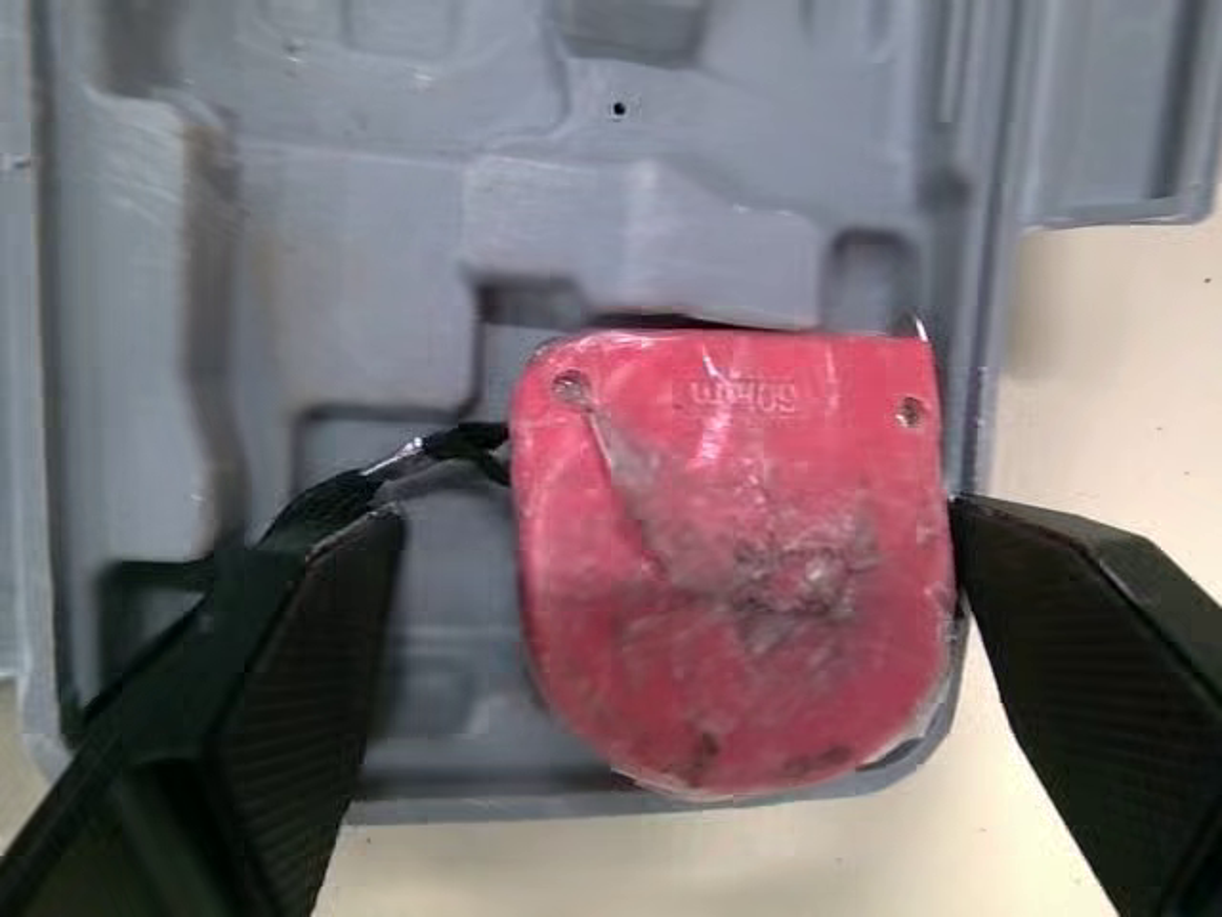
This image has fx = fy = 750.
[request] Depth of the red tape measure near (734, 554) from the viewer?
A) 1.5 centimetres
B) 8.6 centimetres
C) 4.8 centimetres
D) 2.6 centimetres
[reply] B
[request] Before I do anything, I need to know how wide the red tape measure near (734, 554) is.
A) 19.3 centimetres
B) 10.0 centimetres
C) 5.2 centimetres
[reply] C
